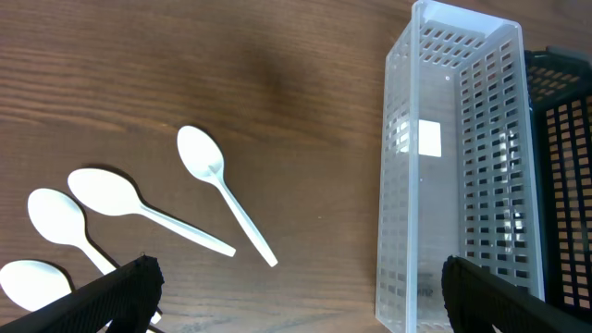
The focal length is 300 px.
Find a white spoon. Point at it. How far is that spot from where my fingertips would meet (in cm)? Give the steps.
Where the fingertips would meet: at (295, 273), depth ~ 9.5 cm
White spoon: at (200, 153), depth ~ 31.4 cm
Ahead = object depth - fingertip depth = 31.4 - 9.5 = 21.9 cm
Right of the fingertips ~ -10.2 cm
Down from the fingertips ~ -4.8 cm
Total distance = sqrt(ahead**2 + right**2 + down**2) = sqrt(21.9**2 + (-10.2)**2 + (-4.8)**2) = 24.6 cm
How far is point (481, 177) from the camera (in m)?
0.341
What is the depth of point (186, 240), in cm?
29.9
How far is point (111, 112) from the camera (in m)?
0.310
